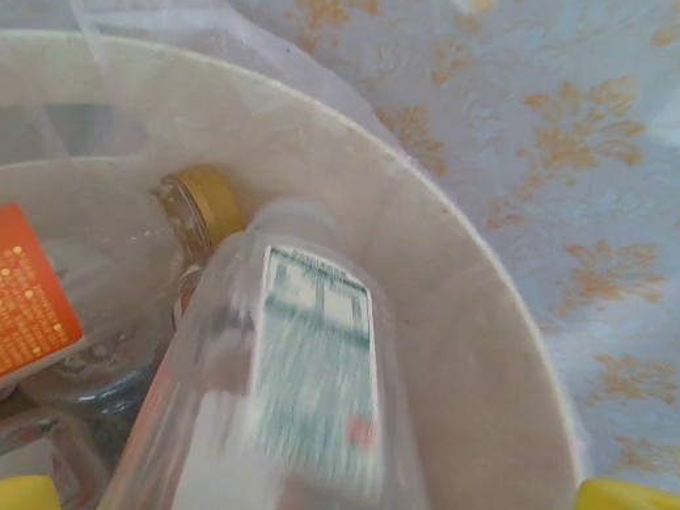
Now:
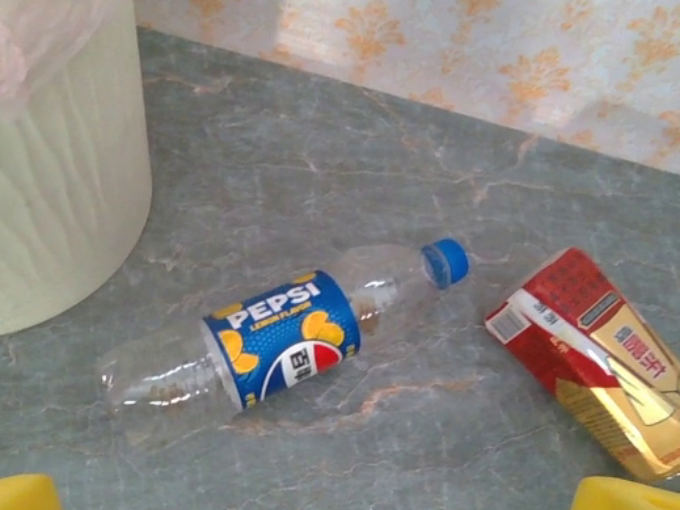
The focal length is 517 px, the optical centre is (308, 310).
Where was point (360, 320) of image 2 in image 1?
out of view
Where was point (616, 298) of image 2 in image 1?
out of view
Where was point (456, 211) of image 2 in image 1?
out of view
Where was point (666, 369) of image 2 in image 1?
out of view
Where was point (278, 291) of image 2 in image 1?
out of view
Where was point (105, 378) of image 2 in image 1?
out of view
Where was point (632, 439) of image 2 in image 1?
out of view
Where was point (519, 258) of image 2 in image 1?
out of view
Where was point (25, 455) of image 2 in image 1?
out of view
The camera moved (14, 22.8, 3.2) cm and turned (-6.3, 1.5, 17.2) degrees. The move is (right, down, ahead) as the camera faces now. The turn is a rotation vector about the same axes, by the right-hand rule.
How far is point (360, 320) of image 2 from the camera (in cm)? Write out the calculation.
Same point in image 1: out of view, so can't triangulate
Depth by eye: about 29.8 cm
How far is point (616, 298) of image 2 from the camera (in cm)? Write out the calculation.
Same point in image 1: out of view, so can't triangulate
Depth by eye: about 30.9 cm
